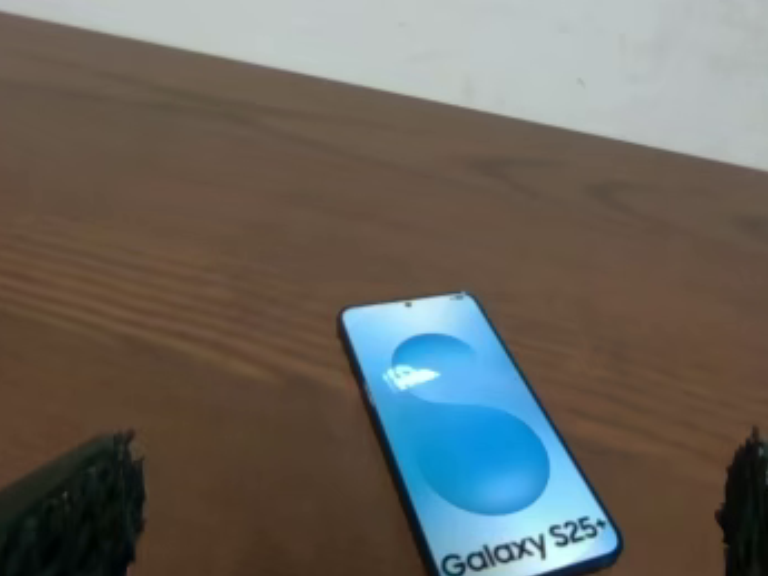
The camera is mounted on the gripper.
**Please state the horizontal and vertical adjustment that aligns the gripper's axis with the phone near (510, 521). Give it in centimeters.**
right: 3cm / down: 15cm

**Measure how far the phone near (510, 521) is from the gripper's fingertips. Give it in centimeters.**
20cm

